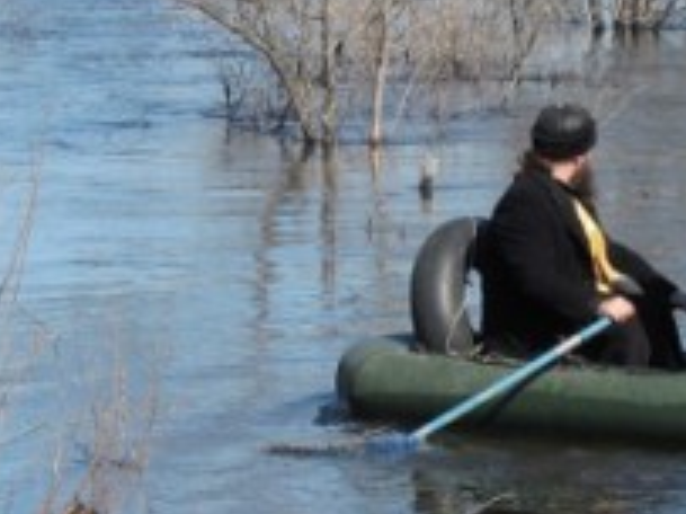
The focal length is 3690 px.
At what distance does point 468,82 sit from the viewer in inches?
1132

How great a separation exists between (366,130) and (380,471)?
41.9 ft

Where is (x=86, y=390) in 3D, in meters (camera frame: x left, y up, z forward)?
(1.08, -0.56, 15.61)

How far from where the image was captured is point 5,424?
579 inches

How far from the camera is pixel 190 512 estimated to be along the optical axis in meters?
13.1

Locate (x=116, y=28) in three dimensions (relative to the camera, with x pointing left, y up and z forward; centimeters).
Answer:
(224, 226, 3685)

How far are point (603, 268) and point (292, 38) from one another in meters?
11.9

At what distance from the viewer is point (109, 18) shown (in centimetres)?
3815

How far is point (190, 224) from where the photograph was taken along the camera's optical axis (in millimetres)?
21748

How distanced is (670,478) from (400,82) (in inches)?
571

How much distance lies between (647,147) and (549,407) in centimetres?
1184

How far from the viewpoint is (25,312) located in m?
18.1

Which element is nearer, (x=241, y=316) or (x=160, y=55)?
(x=241, y=316)

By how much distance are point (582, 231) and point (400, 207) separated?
8.30m

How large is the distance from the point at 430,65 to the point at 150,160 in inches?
118

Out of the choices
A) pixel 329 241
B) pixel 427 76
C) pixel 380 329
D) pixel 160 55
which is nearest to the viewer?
pixel 380 329

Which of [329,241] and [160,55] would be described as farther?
[160,55]

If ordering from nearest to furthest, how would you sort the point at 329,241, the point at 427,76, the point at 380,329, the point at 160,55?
1. the point at 380,329
2. the point at 329,241
3. the point at 427,76
4. the point at 160,55

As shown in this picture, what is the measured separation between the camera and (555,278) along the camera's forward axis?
14024mm

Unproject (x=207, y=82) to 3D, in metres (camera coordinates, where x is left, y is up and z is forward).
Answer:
(1.13, 1.45, 30.96)

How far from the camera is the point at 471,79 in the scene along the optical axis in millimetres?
28737

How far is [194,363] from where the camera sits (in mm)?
16494
